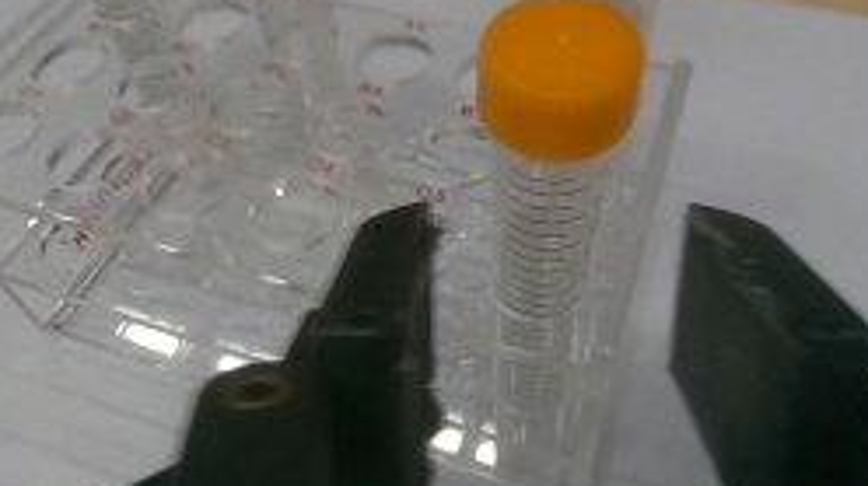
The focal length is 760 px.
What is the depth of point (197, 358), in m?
0.20
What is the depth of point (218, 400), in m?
0.07
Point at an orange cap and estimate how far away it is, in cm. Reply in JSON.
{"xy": [561, 43], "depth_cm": 9.3}
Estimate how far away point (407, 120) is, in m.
0.16
